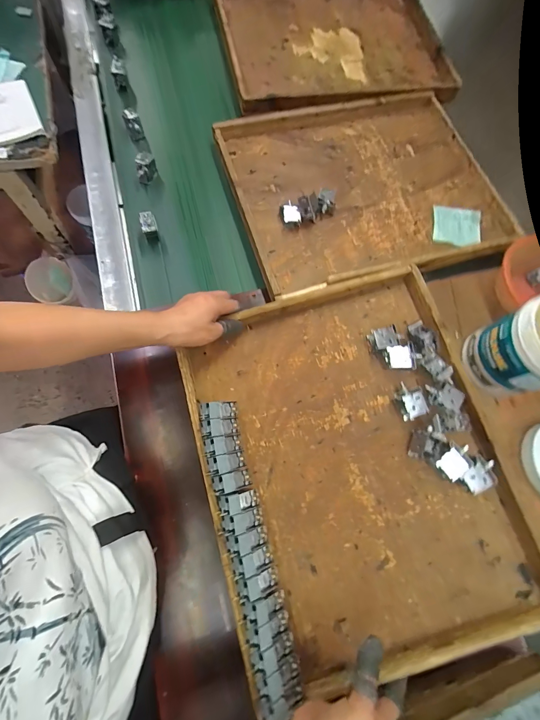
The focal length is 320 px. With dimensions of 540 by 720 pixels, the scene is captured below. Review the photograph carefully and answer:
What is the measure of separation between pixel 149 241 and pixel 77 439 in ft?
1.14

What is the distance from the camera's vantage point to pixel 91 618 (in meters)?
0.24

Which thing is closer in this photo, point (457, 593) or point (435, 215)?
point (457, 593)

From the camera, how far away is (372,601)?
1.345 feet

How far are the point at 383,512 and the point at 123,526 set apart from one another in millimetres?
330

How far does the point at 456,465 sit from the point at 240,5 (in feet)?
3.39

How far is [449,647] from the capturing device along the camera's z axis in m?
0.38

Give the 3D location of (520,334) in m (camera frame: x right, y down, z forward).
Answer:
(0.323, -0.033, 0.409)

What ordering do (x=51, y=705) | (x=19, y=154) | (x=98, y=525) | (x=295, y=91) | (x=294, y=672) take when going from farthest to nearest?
(x=295, y=91) > (x=19, y=154) > (x=294, y=672) > (x=98, y=525) > (x=51, y=705)

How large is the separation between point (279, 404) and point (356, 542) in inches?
8.34

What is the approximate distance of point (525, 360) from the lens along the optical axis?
403 millimetres

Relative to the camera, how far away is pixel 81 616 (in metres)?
0.23

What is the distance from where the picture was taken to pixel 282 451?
463mm

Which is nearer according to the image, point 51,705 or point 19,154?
point 51,705

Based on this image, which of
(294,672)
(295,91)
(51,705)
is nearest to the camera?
(51,705)

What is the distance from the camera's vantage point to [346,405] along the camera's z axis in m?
0.47

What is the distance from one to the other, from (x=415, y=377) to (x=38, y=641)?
0.48m

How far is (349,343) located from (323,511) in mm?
248

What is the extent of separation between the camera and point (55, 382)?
1.12m

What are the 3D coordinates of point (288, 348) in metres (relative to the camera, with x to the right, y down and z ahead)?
(0.028, -0.019, 0.498)

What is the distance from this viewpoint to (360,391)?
0.48 meters

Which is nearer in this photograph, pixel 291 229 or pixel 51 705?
pixel 51 705

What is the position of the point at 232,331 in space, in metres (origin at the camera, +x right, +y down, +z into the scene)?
(-0.060, -0.046, 0.504)
